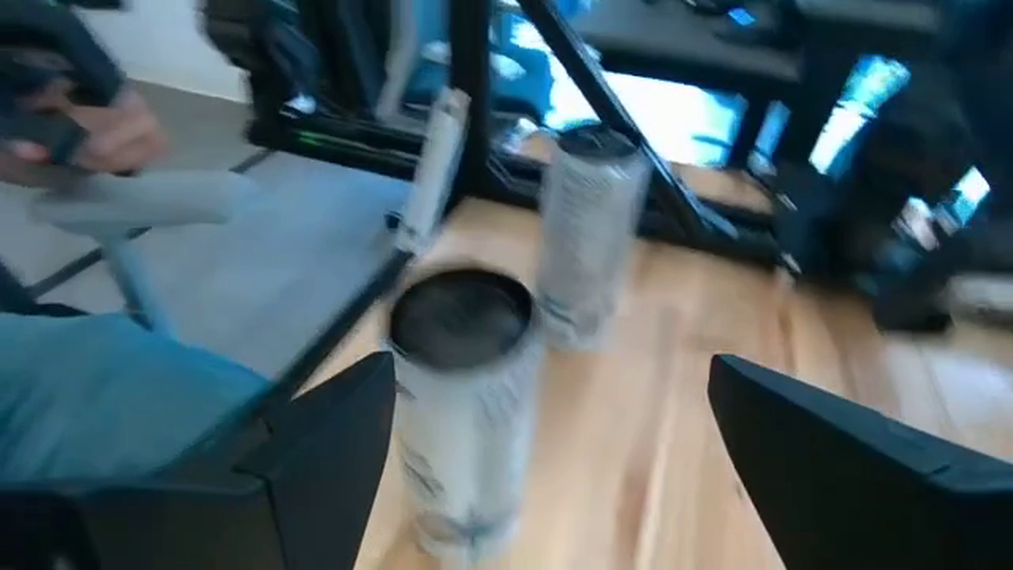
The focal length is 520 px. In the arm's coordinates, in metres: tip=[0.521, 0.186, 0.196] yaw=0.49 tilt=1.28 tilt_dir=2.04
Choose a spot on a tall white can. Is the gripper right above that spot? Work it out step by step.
Tall white can: at (599, 171)
Going straight down, the gripper lands: below the picture
Offset right in the picture ≈ 0.036 m
Offset up in the picture ≈ 0.184 m
Picture right, in the arm's axes = (cos(yaw), sin(yaw)) = (cos(0.49), sin(0.49)) = (0.882, 0.471)
Picture up, in the arm's axes = (-sin(yaw), cos(yaw)) = (-0.471, 0.882)
Move = offset right × picture right + offset up × picture up = 0.036 × (0.882, 0.471) + 0.184 × (-0.471, 0.882) = (-0.055, 0.179) m
Target = tip + move = (0.521, 0.186) + (-0.055, 0.179) = (0.466, 0.365) m
Length of the move = √((-0.055)² + 0.179²) = 0.187 m
Lined up (within 0.02 m)? 0.187 ≥ 0.02, so no
